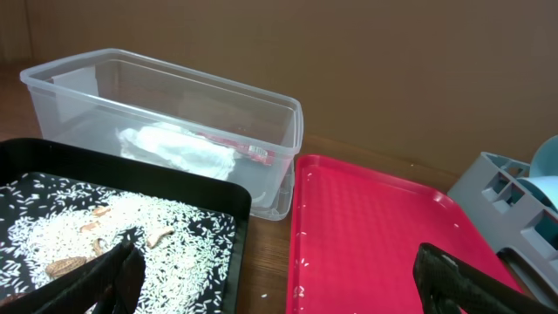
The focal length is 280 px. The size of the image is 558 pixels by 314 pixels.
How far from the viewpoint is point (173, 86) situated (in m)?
0.46

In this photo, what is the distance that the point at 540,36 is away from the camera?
0.52 metres

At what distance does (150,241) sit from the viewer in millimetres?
280

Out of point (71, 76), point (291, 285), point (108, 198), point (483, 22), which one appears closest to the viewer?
point (291, 285)

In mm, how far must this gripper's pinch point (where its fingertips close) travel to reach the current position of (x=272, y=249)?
236

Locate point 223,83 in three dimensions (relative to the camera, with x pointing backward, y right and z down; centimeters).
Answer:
(-44.8, -8.8, -11.8)

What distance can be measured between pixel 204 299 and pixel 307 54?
46.5cm

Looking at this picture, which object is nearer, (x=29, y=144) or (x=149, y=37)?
(x=29, y=144)

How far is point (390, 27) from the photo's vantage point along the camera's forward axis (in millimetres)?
524

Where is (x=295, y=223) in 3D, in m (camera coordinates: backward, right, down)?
(-0.350, 0.019, 0.081)

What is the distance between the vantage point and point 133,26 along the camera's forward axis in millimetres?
545

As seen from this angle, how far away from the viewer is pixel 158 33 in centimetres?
54.9

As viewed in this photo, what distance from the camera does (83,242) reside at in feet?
0.85

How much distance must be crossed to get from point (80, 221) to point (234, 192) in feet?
0.51

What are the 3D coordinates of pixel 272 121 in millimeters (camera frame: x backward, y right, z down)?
(-474, -12, -61)

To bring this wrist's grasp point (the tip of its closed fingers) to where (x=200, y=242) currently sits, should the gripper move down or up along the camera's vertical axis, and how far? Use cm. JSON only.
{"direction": "down", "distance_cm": 5.5}

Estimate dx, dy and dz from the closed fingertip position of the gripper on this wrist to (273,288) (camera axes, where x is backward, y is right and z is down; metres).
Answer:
(-0.184, -0.005, 0.095)

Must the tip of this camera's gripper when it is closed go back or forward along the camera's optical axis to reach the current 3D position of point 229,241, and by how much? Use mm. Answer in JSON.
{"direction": "forward", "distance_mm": 215}

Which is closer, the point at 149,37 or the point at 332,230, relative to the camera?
the point at 332,230

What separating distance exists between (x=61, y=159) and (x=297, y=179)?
29.8 centimetres

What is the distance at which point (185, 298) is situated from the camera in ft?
0.80

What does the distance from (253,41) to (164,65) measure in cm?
18.7

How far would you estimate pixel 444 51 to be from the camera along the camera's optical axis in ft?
1.77

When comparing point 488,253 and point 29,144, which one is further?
point 488,253

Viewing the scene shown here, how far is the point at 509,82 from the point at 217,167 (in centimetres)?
60.0

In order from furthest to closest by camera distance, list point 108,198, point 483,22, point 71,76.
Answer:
point 483,22 → point 71,76 → point 108,198

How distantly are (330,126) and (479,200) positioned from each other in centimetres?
30.6
